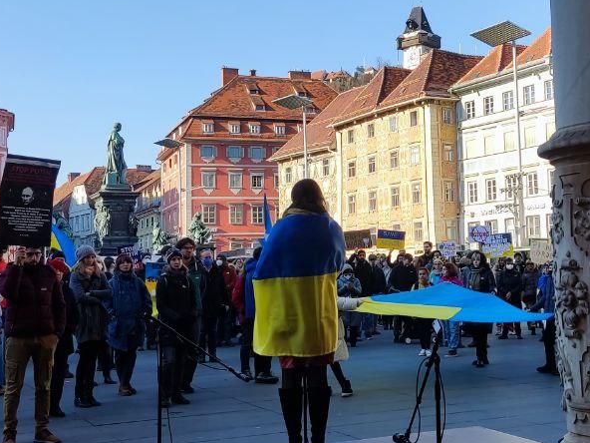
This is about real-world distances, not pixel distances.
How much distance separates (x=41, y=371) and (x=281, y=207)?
216 feet

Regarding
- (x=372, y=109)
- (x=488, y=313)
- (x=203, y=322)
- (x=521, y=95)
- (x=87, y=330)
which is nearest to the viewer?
(x=488, y=313)

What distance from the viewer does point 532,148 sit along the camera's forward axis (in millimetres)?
57375

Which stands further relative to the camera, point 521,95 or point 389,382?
point 521,95

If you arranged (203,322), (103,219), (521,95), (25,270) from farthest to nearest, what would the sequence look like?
(521,95), (103,219), (203,322), (25,270)

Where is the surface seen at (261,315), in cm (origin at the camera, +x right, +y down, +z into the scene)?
(-20, 59, 564)

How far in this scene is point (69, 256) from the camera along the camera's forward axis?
14.3 m

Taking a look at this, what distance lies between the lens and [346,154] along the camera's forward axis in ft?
252

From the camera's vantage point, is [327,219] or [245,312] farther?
[245,312]

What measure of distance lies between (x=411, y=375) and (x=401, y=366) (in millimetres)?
1481

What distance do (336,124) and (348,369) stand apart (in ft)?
204

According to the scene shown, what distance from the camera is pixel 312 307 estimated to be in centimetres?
556

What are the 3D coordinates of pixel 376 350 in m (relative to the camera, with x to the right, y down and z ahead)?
(1.77, 2.77, 19.10)

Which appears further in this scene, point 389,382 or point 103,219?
point 103,219

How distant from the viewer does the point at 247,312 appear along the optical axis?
13.2 metres

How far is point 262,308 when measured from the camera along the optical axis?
5.64 meters

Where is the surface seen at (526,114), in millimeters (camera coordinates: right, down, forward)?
(15428, -7130, 57687)

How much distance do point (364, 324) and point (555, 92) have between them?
18.4 m

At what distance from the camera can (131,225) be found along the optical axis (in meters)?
30.8

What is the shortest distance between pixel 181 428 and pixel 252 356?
5425mm

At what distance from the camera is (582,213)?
14.9ft

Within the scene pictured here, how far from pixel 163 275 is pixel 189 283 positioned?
0.81 metres

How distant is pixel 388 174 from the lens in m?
70.8
